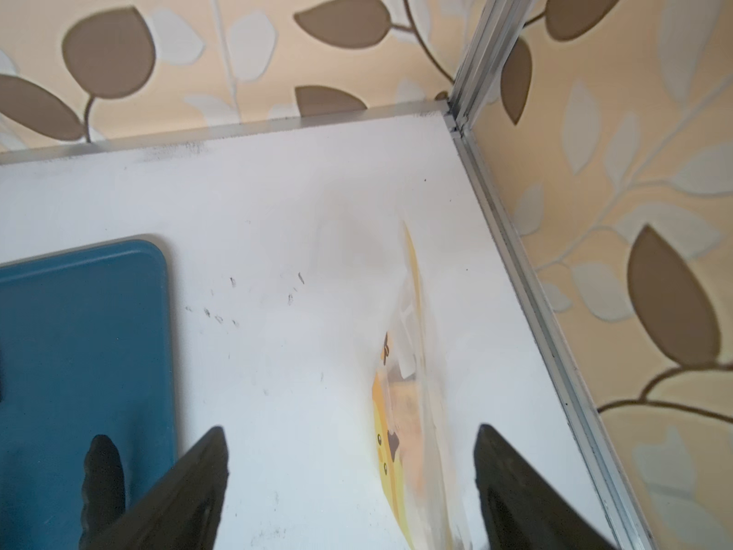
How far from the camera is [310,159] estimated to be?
1.261 feet

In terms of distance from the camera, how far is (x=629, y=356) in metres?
0.283

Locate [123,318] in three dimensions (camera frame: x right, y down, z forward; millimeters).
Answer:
(-238, 40, 284)

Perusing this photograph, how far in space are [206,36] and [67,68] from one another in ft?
0.490

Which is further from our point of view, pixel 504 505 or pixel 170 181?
pixel 170 181

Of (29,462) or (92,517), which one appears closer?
(92,517)

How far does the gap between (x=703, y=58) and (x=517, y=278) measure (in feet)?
0.655

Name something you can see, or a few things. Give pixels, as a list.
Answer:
- clear resealable bag [394, 413]

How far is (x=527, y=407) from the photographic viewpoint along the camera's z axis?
30.6cm

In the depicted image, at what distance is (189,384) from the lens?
0.275m

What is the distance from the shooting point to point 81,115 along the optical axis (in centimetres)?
34.0

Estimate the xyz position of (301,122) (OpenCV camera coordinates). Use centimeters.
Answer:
(-8.9, -19.3, 40.8)

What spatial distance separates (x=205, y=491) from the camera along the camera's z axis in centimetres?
8.3

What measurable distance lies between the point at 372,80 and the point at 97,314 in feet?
1.378

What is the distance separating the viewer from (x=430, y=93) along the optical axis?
1.561 feet

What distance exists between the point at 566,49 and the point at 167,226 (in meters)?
0.432

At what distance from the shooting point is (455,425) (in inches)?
11.39

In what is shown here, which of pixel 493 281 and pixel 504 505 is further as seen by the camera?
pixel 493 281
